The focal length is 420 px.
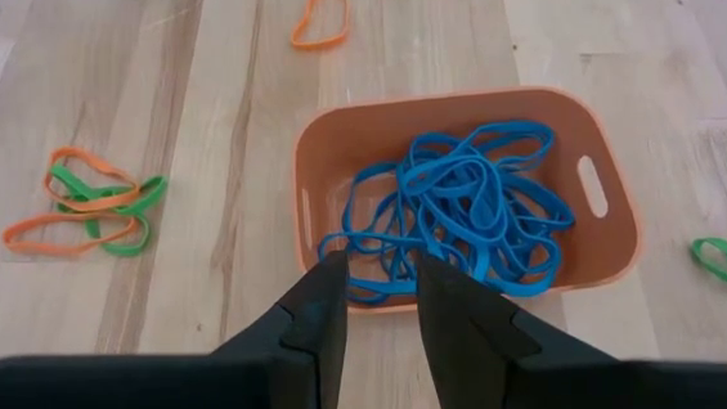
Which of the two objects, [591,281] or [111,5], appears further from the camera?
[111,5]

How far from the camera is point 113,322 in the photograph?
0.748 ft

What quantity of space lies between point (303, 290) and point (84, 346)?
8.32 inches

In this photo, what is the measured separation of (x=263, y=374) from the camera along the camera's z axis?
34 millimetres

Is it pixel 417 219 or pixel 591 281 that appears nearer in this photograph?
pixel 591 281

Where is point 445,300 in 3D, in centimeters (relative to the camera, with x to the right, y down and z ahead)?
(1.6, 1.9, 8.4)

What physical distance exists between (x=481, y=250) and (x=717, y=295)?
0.143 metres

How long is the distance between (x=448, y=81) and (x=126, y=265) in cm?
23.9

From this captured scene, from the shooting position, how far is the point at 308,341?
61mm

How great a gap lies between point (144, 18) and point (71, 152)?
121 mm

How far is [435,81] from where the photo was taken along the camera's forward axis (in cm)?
29.1

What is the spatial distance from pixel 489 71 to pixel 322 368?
0.278 metres

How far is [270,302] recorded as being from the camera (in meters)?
0.234

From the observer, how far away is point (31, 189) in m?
0.257

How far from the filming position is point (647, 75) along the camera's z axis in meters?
0.295

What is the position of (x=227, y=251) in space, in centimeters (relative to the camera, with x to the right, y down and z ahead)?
(-8.1, 2.8, 24.4)

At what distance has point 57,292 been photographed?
233 millimetres

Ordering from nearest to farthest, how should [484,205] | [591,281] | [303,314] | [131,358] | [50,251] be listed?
[131,358], [303,314], [591,281], [484,205], [50,251]

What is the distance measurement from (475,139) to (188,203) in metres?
0.176

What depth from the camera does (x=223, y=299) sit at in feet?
0.767

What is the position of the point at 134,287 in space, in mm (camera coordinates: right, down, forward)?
(-133, 48, 236)

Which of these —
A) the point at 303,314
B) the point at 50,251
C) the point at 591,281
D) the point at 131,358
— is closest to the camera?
the point at 131,358

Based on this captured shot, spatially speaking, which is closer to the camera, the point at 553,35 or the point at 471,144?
the point at 471,144
